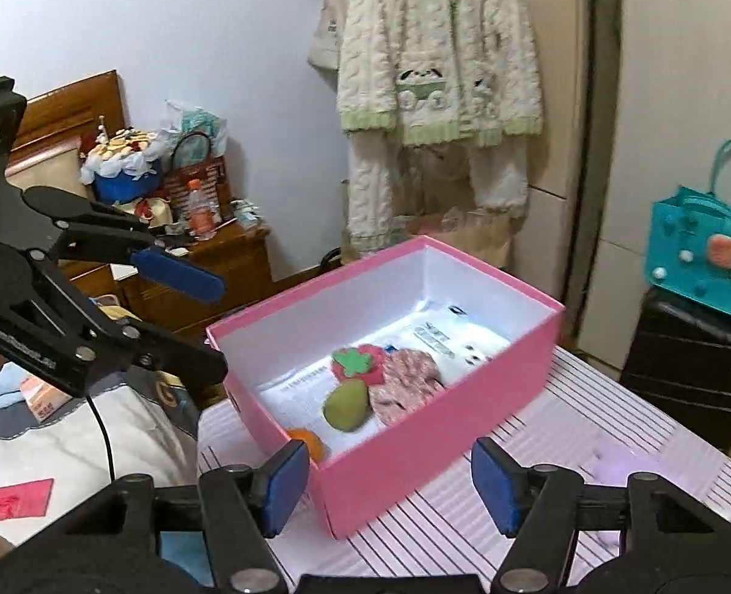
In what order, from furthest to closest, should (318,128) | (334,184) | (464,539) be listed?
1. (334,184)
2. (318,128)
3. (464,539)

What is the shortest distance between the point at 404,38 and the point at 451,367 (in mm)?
855

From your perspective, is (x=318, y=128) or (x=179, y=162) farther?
(x=318, y=128)

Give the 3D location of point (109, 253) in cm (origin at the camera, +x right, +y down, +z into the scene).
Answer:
(-14.1, -2.7, 22.2)

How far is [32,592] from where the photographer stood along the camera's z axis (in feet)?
0.134

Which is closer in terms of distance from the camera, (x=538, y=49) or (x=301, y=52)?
(x=538, y=49)

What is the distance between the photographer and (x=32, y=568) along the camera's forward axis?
0.046m

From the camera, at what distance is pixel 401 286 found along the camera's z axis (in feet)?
1.847

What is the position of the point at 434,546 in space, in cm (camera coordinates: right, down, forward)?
(5.5, 20.3, 32.7)

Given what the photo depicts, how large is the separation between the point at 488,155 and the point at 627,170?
1.451 ft

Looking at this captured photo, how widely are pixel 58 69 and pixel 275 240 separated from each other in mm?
1042

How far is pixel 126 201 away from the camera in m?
1.162

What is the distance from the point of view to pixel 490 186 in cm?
135.1

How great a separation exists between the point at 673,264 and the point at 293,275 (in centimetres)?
139.1

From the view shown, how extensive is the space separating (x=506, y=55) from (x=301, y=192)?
36.23 inches

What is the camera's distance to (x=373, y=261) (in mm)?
516

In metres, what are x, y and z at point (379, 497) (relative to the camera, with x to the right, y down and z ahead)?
(0.011, 0.161, 0.342)

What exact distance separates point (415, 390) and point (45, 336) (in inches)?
13.40

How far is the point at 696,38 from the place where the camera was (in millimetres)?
690

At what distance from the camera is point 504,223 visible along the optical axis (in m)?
1.359

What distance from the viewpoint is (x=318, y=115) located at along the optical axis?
1.595 metres

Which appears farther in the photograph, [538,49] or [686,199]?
[538,49]

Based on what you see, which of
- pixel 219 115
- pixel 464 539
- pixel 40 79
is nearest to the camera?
pixel 464 539
